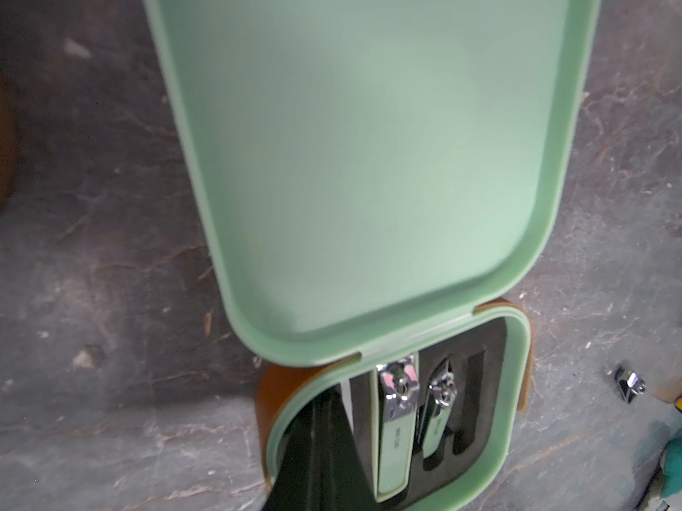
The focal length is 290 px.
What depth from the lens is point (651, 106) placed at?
13.3cm

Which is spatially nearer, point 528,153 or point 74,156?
point 74,156

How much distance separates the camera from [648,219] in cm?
16.3

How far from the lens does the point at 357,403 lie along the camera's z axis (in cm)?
10.4

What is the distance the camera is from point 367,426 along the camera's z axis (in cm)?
11.0

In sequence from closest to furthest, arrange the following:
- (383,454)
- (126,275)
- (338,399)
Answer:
1. (126,275)
2. (338,399)
3. (383,454)

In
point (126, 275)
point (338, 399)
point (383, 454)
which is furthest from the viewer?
point (383, 454)

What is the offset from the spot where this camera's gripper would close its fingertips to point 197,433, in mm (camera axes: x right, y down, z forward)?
(-40, 7, -3)

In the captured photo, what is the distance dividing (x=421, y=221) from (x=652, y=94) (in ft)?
0.43

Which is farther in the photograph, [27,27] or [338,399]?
[338,399]

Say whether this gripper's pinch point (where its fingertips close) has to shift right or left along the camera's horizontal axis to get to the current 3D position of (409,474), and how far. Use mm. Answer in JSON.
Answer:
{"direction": "right", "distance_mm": 38}

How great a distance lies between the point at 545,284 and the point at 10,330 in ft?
0.63

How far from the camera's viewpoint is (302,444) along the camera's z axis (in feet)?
0.23

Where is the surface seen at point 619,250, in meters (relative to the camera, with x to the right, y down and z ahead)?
(0.144, -0.003, 0.162)

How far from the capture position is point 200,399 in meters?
0.09

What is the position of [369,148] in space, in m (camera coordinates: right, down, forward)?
(0.007, -0.025, 0.070)

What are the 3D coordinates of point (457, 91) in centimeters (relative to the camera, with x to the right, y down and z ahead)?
(2.9, -3.9, 7.4)

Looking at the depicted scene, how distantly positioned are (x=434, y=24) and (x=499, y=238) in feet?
0.23

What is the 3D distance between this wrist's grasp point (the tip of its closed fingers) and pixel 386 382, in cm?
2.6

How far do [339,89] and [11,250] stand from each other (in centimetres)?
8.0

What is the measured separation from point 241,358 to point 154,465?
4.4 centimetres

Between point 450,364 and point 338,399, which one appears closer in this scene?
point 338,399

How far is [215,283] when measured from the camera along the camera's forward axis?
0.257 feet

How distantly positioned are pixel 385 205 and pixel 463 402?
0.340ft

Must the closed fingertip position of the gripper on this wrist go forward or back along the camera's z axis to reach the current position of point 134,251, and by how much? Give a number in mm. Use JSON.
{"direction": "back", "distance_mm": 29}

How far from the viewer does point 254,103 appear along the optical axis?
6.2 cm

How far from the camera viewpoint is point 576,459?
251 millimetres
